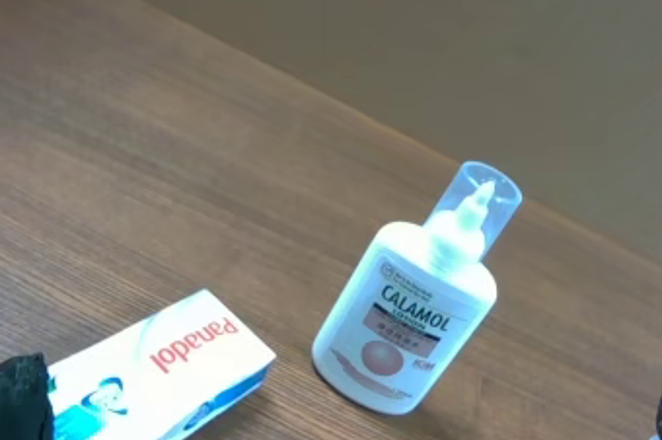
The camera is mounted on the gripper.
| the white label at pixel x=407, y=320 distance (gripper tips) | 20.1 centimetres |
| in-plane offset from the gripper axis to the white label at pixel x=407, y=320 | 2.2 centimetres right, then 12.0 centimetres down |
